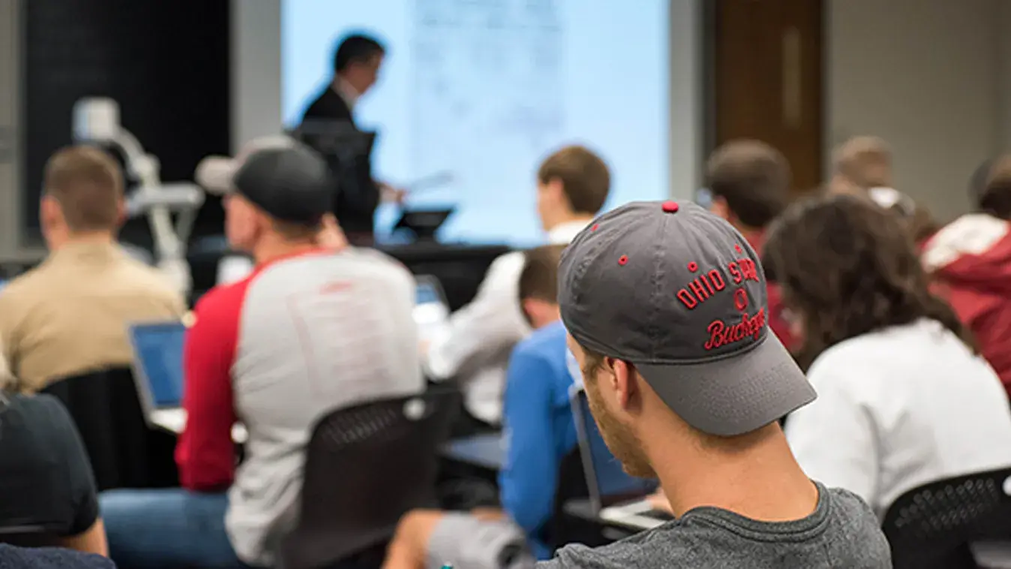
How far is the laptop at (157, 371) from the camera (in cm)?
291.2
